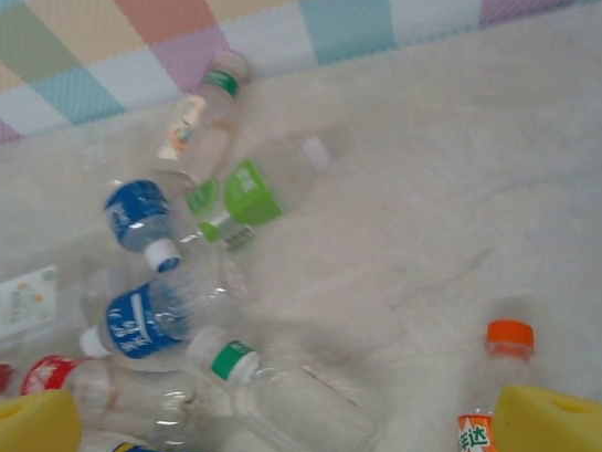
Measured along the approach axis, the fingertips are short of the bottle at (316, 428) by 15.4 centimeters.
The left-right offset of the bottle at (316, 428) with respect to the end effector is 2.6 centimeters right.
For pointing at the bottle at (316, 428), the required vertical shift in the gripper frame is down.
